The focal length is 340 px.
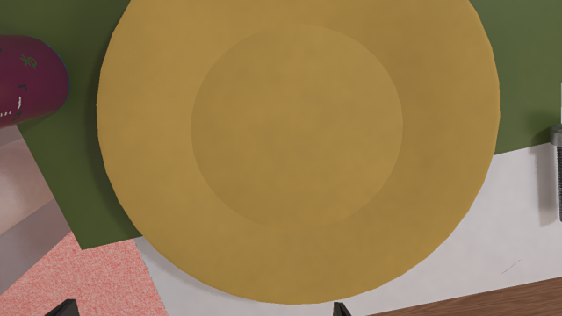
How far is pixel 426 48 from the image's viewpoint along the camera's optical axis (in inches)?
8.44

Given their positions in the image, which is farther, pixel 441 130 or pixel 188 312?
pixel 188 312

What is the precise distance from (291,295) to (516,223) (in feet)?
0.626

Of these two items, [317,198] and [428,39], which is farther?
[317,198]

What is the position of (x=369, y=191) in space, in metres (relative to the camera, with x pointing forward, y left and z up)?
(0.256, -0.067, -0.026)

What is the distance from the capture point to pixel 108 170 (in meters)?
0.228

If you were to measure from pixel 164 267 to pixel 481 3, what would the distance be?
1.001 feet

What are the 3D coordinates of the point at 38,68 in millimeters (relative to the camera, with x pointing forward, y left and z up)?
(200, 144, 53)

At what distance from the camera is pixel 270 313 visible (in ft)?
0.986

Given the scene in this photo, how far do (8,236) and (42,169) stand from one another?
0.431 meters

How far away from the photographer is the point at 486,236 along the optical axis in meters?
0.276

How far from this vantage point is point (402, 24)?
8.28 inches

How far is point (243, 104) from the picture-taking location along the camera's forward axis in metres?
0.234

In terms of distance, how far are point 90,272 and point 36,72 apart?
4.118ft

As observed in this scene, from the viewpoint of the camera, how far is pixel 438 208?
0.245 metres

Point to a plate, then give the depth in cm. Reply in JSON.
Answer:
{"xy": [298, 137], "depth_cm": 24.2}

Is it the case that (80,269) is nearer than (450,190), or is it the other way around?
(450,190)

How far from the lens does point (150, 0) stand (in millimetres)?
196
